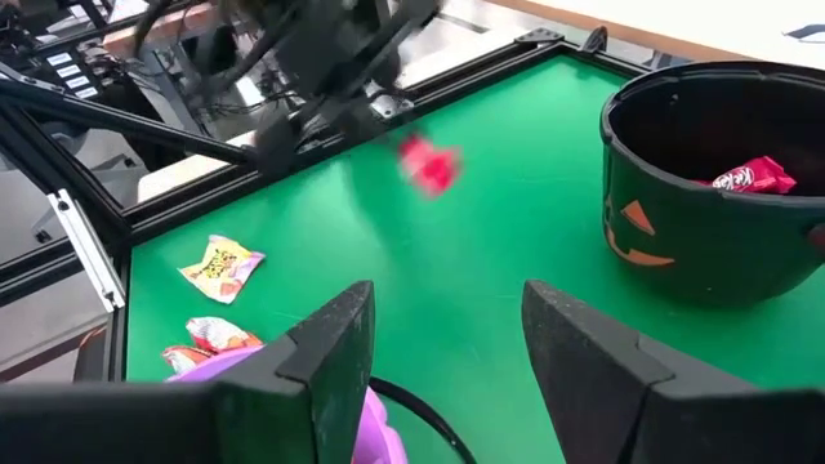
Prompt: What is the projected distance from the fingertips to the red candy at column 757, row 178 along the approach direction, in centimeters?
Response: 24.2 cm more.

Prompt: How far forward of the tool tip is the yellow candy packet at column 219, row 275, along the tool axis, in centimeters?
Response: Close to 32.8 cm.

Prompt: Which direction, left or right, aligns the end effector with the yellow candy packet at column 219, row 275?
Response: Left!

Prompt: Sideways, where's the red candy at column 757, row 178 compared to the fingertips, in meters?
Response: About 0.277 m to the right, I think.

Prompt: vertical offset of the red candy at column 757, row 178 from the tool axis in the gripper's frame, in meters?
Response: In the gripper frame, the vertical correction needed to align with the red candy at column 757, row 178 is 0.026 m down.

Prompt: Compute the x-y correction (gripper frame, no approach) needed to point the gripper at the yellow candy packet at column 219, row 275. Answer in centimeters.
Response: Go 22.8 cm to the left and 15.9 cm down.

